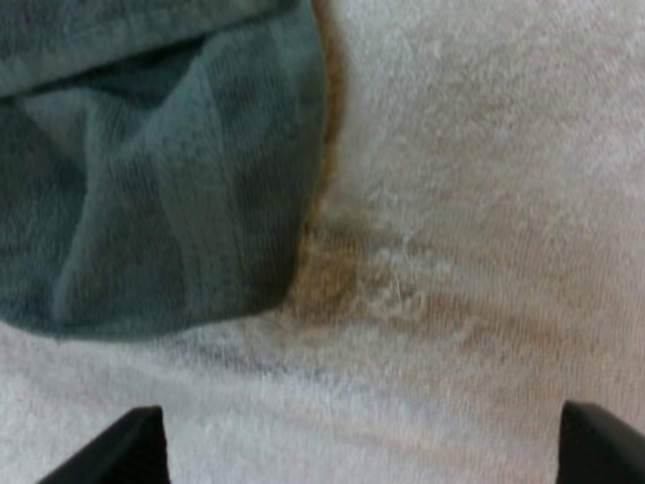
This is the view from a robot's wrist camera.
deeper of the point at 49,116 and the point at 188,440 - the point at 188,440
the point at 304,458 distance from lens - 11.4 in
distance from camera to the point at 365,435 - 11.3 in
